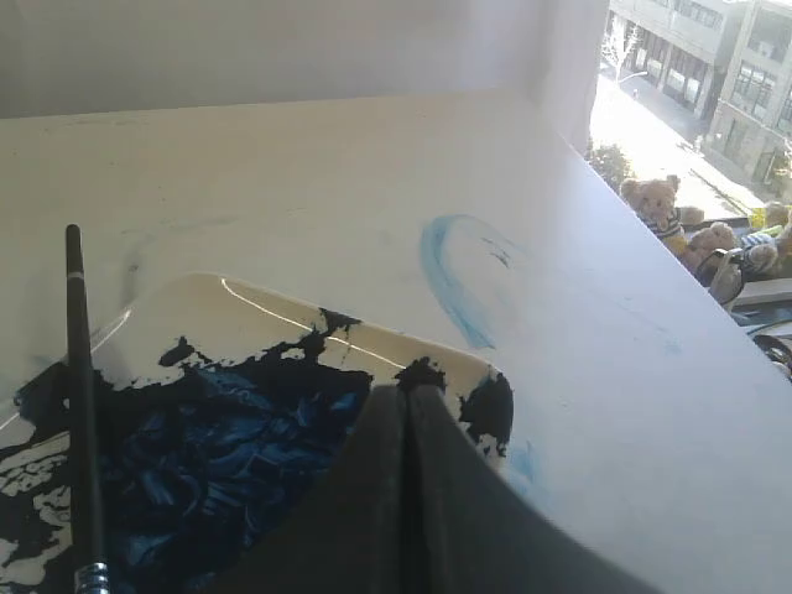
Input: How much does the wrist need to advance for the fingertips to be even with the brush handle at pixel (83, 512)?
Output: approx. 10.9 centimetres
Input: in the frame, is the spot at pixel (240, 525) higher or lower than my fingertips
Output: lower
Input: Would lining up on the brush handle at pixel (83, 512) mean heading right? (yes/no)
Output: no
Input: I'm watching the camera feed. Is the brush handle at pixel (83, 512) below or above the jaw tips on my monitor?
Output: below
